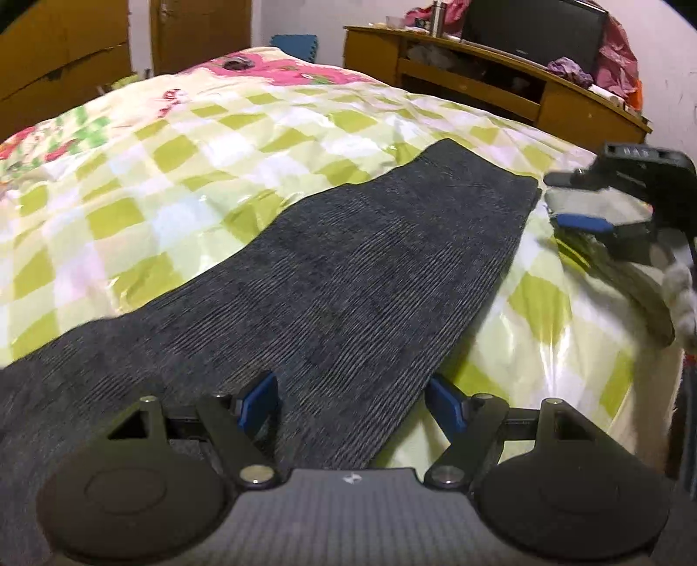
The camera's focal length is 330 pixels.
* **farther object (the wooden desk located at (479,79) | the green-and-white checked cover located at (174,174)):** The wooden desk
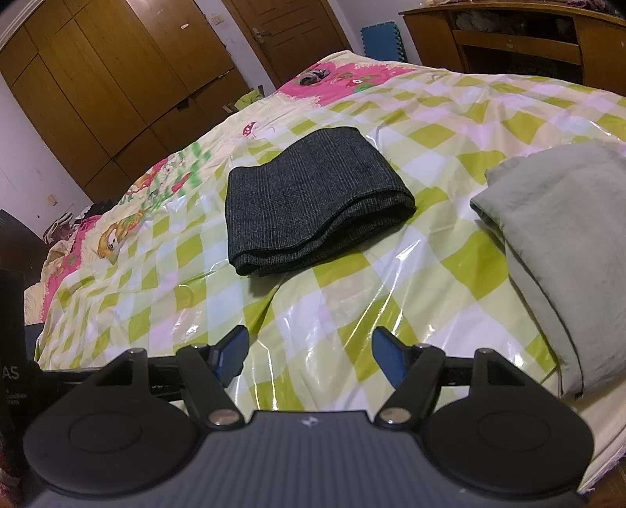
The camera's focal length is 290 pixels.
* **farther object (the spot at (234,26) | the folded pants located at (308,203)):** The spot at (234,26)
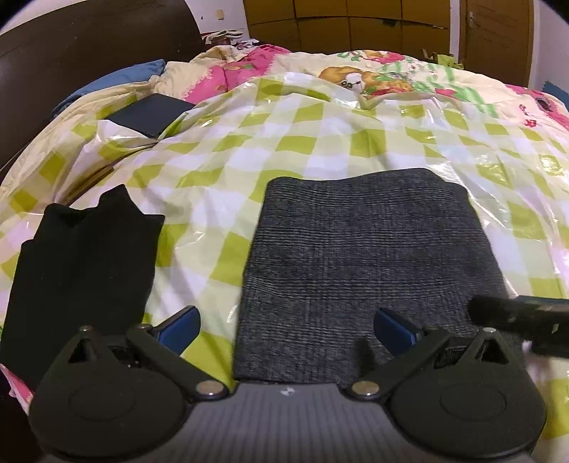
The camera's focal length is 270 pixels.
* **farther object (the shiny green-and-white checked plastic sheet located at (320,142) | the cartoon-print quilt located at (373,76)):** The cartoon-print quilt
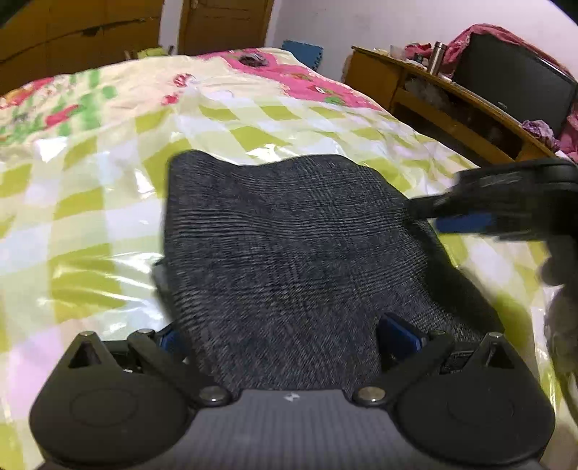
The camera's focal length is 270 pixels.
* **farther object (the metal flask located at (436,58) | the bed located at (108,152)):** The metal flask
